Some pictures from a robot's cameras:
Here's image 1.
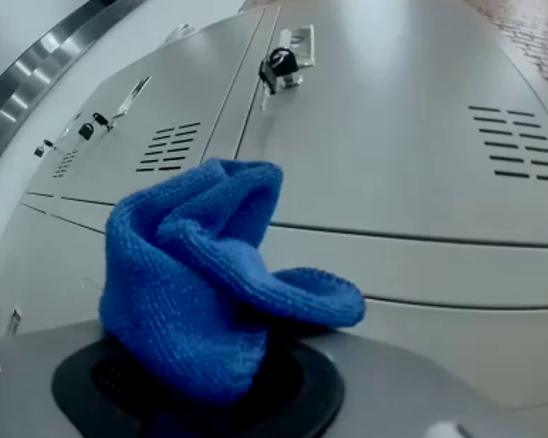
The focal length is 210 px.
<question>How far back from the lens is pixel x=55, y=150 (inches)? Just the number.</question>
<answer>13.3</answer>
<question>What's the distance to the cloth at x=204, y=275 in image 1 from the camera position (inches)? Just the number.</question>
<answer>2.4</answer>
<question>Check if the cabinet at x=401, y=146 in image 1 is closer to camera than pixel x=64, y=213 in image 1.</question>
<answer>Yes.</answer>
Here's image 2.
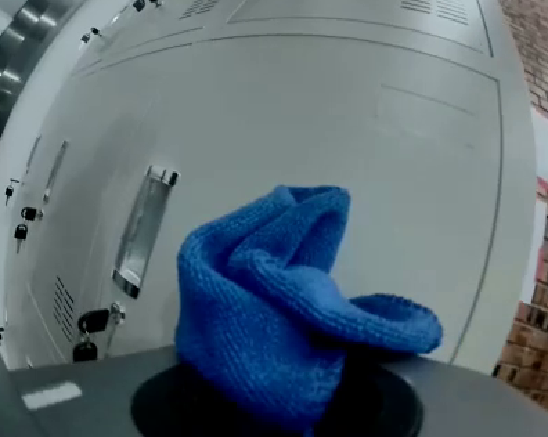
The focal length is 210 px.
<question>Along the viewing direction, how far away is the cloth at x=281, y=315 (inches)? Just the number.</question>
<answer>2.5</answer>
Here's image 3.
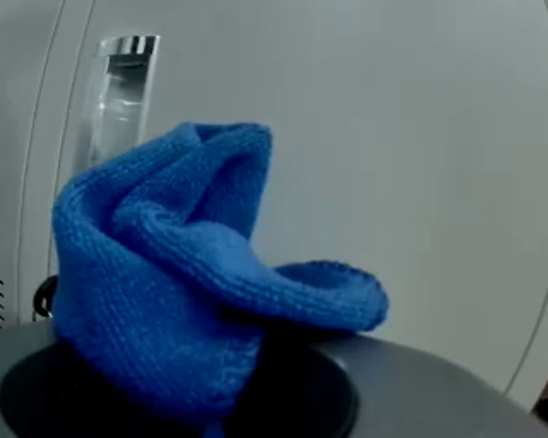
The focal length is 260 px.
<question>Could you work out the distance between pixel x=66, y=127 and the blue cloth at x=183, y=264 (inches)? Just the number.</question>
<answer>4.7</answer>
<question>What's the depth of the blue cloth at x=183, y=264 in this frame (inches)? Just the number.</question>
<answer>2.3</answer>
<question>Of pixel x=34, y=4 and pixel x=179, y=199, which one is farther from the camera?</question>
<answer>pixel x=34, y=4</answer>
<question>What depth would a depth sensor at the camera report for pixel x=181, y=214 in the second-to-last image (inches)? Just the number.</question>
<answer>5.5</answer>
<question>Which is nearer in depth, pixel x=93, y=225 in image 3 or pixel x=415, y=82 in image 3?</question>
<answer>pixel x=93, y=225 in image 3</answer>
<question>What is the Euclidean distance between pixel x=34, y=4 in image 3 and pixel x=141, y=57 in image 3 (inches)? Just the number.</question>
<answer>5.1</answer>
